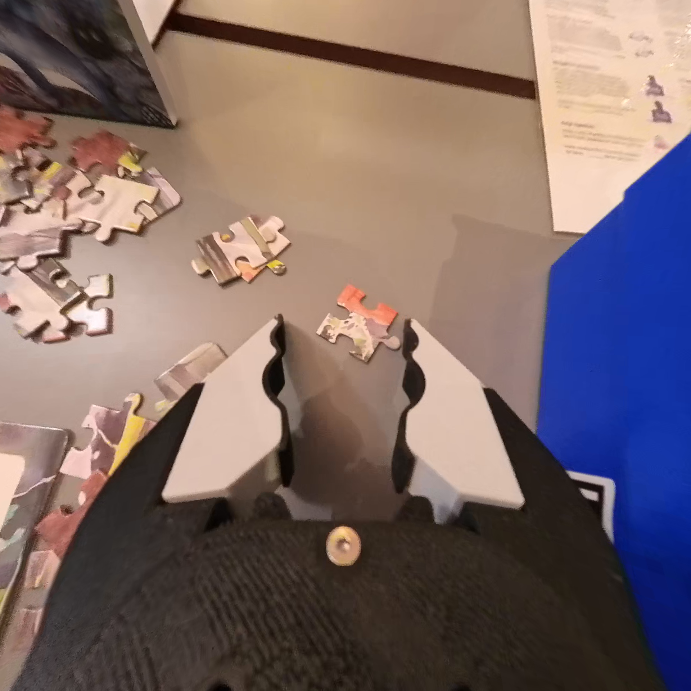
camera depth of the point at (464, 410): 8.2 centimeters.
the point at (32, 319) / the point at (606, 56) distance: 41.9 centimeters.
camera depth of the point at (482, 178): 18.7 centimeters.
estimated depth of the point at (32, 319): 14.6 centimeters.
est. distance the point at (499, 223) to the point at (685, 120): 17.2 centimeters.
